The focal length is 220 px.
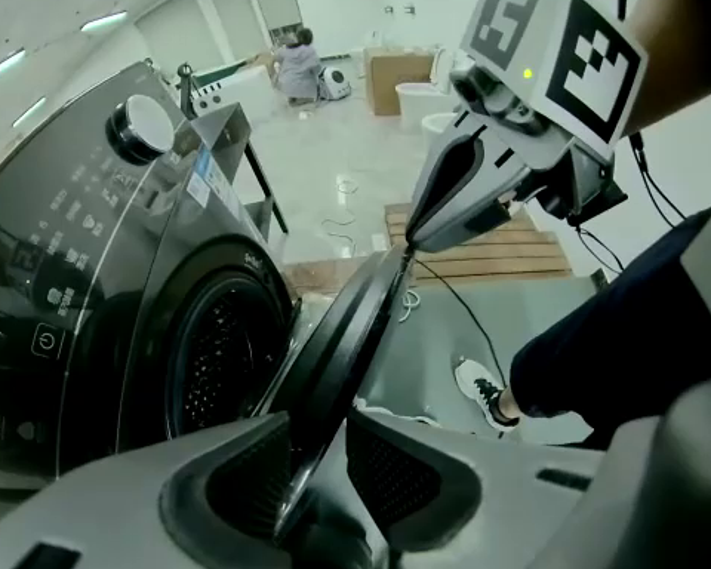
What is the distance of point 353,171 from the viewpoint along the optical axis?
68.44 inches

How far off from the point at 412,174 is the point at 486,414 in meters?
1.647

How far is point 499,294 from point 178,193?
107.3cm

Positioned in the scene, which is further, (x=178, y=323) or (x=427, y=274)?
(x=427, y=274)

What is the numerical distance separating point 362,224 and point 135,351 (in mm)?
1423

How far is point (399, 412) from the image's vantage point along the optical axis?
0.671 meters

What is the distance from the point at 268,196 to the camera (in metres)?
1.140

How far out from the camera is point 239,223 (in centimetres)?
30.7

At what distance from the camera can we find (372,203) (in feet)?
5.043

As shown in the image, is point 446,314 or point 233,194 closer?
point 233,194

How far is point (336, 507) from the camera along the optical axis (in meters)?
0.523

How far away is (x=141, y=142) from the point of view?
11.9cm

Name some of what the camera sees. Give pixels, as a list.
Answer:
- washing machine [59,317]

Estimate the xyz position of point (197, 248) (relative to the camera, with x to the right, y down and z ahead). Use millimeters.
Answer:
(-170, -44, 206)

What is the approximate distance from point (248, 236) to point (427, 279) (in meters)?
0.763

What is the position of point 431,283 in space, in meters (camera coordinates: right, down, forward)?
(0.314, -0.005, 0.920)

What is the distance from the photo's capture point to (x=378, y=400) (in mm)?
694

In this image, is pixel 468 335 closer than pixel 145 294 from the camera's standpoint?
No
